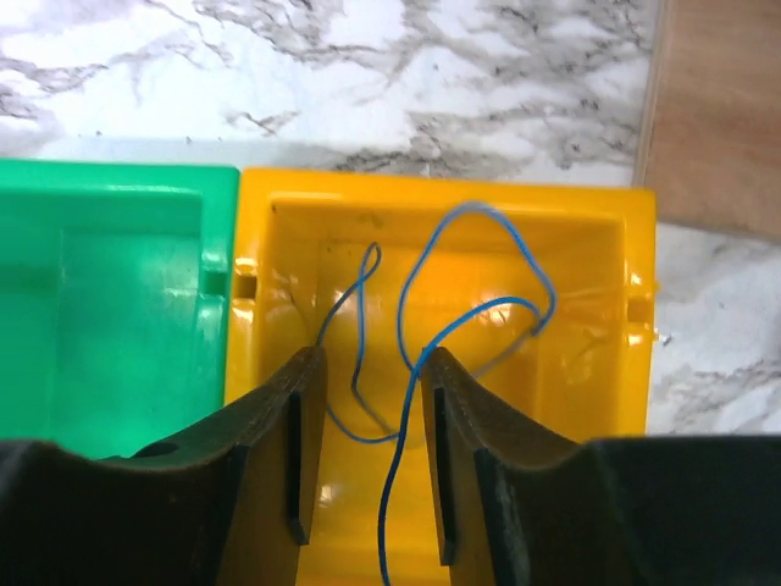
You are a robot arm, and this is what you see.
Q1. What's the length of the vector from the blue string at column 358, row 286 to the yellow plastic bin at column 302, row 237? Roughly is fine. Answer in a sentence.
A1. The vector from the blue string at column 358, row 286 to the yellow plastic bin at column 302, row 237 has a length of 4 centimeters.

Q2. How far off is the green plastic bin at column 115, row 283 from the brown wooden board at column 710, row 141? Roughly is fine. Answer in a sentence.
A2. The brown wooden board at column 710, row 141 and the green plastic bin at column 115, row 283 sit about 27 centimeters from each other.

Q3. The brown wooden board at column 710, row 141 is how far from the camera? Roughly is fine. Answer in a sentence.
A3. From where the picture was taken, the brown wooden board at column 710, row 141 is about 20 centimeters away.

